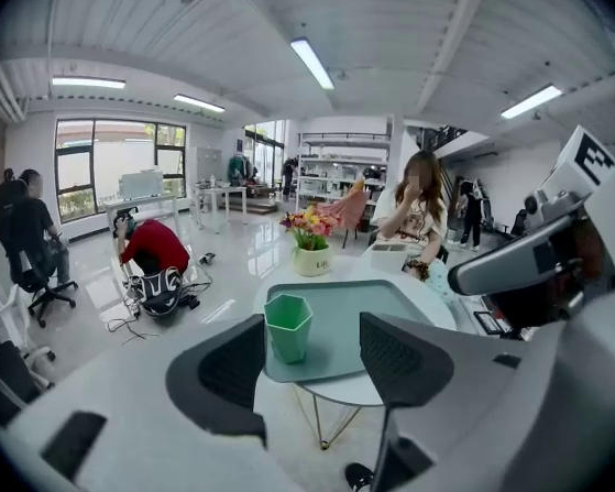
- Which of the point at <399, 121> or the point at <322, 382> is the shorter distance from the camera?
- The point at <322, 382> is closest.
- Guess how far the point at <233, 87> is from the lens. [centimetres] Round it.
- I'd estimate 229 centimetres.
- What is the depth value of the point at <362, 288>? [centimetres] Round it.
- Looks like 43 centimetres.
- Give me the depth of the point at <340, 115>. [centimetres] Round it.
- Close to 312 centimetres.
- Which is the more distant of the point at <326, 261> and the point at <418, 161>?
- The point at <418, 161> is deeper.
